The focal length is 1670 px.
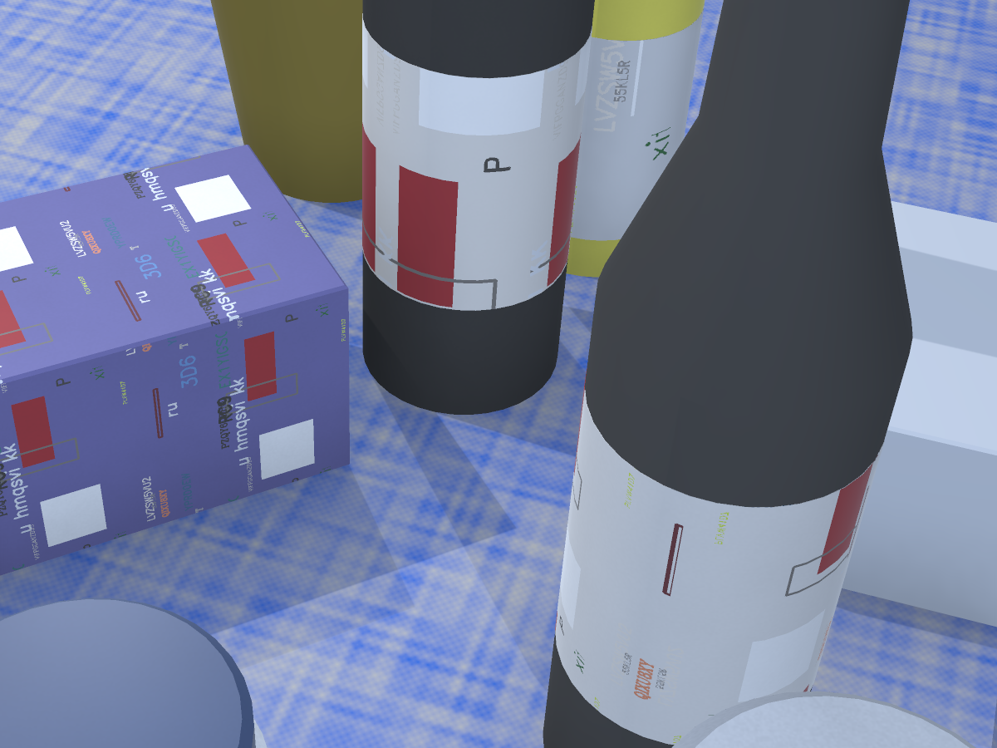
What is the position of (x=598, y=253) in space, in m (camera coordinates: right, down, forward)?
(0.032, -0.039, 0.536)

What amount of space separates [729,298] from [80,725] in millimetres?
133

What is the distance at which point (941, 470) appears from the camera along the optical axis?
0.412m

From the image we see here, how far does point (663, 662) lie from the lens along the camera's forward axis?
1.126 feet

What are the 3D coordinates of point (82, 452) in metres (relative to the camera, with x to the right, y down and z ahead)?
(-0.105, 0.020, 0.422)

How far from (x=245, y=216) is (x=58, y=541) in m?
0.099

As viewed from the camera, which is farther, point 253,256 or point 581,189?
point 581,189

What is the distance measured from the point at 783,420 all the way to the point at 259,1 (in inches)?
10.72

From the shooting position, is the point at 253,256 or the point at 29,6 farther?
the point at 29,6

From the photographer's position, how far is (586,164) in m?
0.514

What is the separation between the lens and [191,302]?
0.421 meters

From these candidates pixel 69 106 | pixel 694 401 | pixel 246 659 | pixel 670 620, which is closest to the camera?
pixel 694 401

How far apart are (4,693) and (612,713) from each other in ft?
0.437

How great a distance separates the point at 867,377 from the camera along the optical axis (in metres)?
0.297

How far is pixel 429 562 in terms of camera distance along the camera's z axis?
0.448 meters

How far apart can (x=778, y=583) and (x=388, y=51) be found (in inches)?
6.90

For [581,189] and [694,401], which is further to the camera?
[581,189]

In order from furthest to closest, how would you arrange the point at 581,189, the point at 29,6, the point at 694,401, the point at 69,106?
the point at 29,6 → the point at 69,106 → the point at 581,189 → the point at 694,401

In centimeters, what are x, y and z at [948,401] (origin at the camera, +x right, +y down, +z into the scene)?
(11.2, 0.7, 41.6)

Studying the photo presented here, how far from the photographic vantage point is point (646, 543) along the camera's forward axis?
1.064ft

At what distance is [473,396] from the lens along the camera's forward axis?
48.6 centimetres

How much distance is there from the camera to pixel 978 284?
1.484 ft

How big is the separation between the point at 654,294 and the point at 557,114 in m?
0.146
